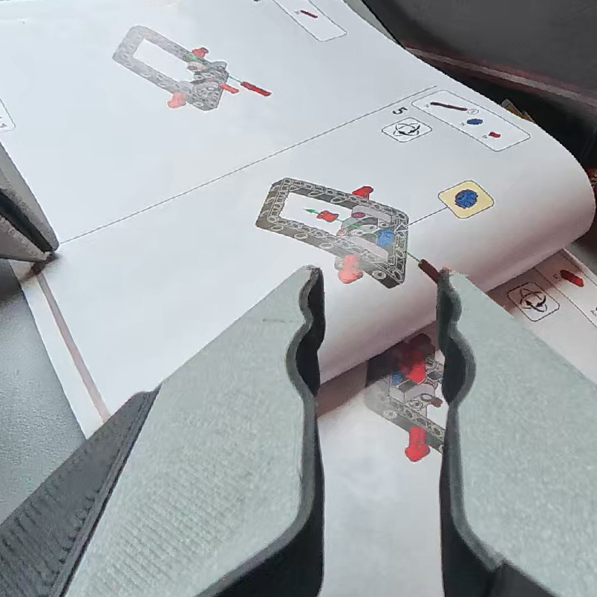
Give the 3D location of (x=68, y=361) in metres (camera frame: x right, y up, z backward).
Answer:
(-0.068, -0.020, -0.196)

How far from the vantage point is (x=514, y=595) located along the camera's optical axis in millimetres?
63

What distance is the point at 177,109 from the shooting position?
0.27 metres

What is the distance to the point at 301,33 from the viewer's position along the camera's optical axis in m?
0.32

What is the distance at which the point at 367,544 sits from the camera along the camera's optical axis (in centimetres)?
16.2

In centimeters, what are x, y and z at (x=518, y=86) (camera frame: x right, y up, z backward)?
(9.8, 9.2, -25.6)

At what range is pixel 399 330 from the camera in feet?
0.63

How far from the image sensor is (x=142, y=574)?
6.9 cm

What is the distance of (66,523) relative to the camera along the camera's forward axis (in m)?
0.08

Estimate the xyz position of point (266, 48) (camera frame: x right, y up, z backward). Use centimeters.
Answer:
(-1.2, 12.3, -31.0)

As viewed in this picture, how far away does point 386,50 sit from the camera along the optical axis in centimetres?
31.2

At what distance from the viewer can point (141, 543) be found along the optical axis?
7.3 cm
